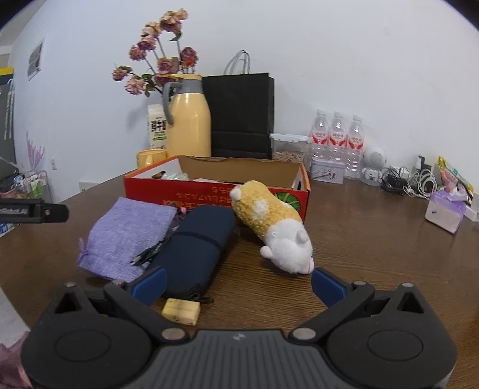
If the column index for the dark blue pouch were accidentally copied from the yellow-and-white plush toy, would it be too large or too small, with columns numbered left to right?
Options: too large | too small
too large
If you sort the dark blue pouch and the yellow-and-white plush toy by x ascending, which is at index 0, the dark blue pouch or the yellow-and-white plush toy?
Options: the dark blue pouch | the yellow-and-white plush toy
the dark blue pouch
